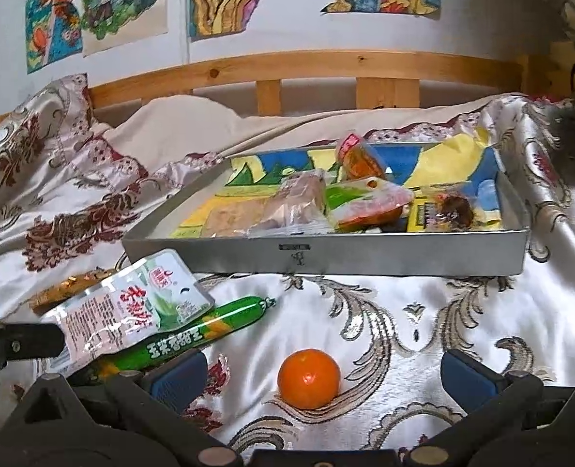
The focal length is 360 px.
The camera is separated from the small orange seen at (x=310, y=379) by 6.8 in.
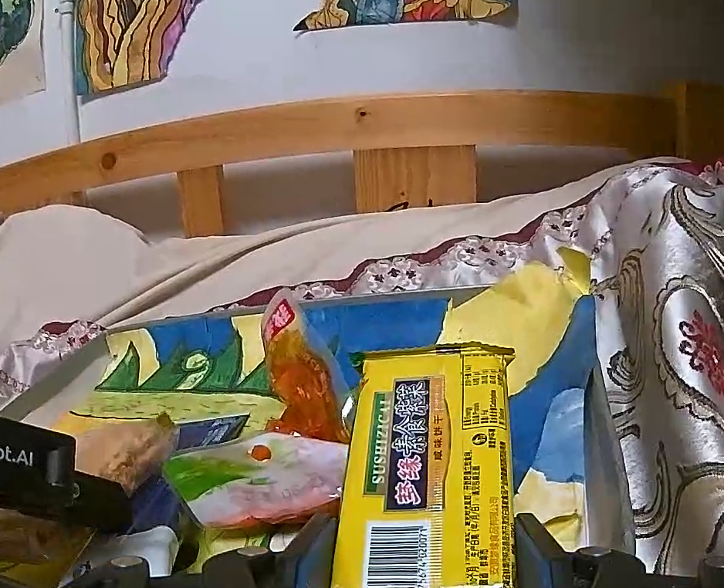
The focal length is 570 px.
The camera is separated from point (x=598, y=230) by 14.8 in.
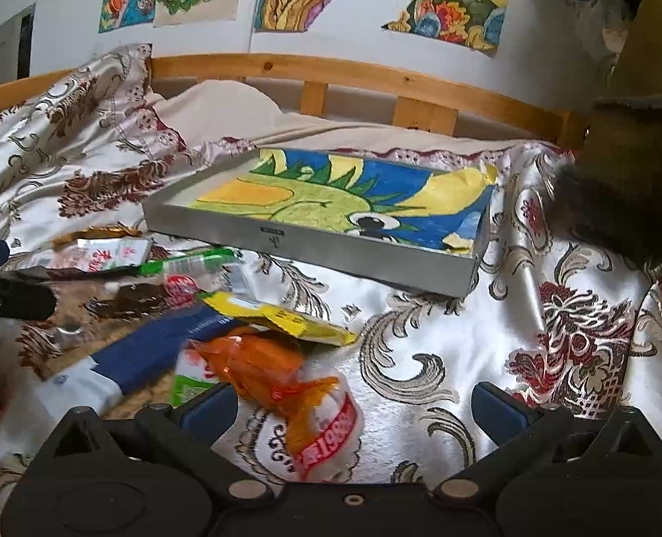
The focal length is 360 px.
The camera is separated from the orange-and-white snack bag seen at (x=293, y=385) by 6.0 in.
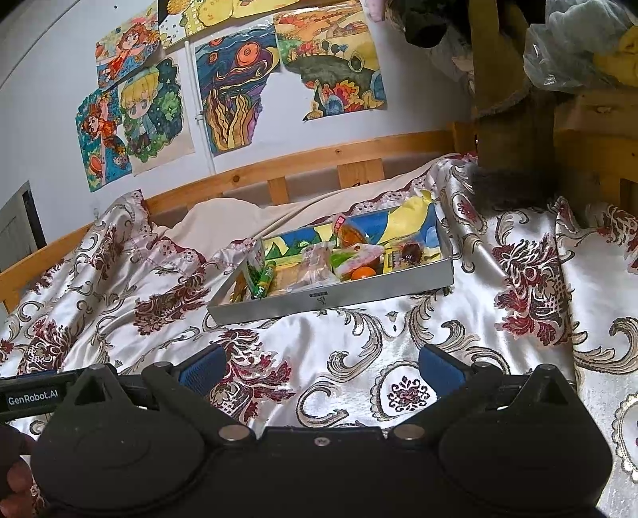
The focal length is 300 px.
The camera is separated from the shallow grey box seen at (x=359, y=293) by 14.2 in.
